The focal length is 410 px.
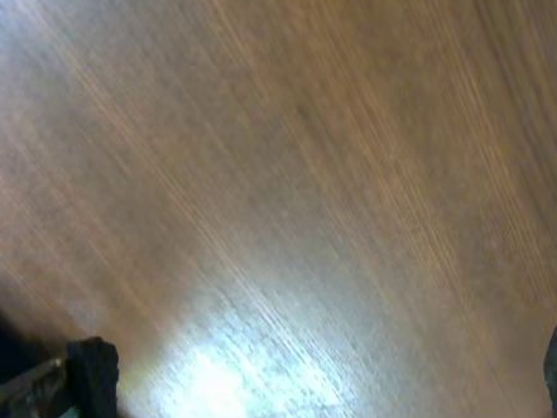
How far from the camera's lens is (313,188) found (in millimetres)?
224

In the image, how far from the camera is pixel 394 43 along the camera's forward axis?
0.640ft

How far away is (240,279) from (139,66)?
0.127 m

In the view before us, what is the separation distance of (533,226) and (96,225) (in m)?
0.250

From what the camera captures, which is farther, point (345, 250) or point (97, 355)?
point (345, 250)

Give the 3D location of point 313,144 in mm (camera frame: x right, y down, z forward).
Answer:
(19, -34, 216)

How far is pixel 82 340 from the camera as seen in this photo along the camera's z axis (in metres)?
0.271

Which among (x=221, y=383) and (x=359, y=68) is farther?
(x=221, y=383)

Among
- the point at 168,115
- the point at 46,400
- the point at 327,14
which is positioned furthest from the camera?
the point at 168,115

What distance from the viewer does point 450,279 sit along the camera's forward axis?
0.783ft

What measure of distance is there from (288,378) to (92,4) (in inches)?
9.44

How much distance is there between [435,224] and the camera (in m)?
0.227

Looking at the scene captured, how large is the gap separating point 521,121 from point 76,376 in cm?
21.9

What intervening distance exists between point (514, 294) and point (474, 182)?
0.267 ft

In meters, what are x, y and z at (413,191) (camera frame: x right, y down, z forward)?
(0.075, -0.010, 0.221)

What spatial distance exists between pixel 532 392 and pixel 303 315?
0.172 meters

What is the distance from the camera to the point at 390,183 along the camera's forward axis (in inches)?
8.67

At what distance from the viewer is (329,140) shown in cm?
21.4

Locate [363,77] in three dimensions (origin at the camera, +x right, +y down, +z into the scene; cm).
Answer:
(4.2, -6.6, 20.2)

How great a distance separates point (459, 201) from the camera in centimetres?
22.1

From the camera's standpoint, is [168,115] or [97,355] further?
[168,115]

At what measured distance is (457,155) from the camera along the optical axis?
0.212 m

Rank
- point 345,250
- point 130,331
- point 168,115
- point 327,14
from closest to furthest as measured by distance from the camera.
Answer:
point 327,14 < point 168,115 < point 345,250 < point 130,331
